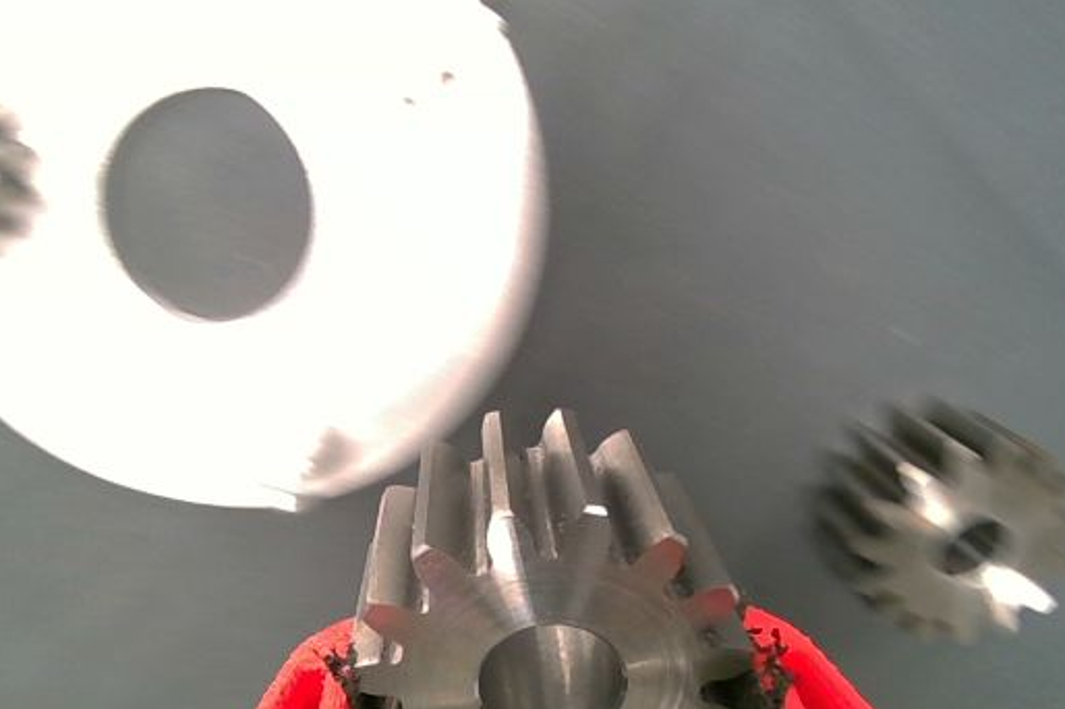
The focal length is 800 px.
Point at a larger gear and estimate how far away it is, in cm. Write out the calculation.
Location: (537, 647)
Edges: (359, 618), (736, 618)
Size in the image = 736 - 359 = 377 px
Real size: about 3.8 cm
Depth = focal length * real size / size in the image = 800 * 3.8 / 377 = 8.1 cm
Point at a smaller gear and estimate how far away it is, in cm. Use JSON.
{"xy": [947, 517], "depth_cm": 17.3}
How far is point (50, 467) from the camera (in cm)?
19.1
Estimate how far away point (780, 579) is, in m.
0.209
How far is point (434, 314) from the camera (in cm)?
17.4
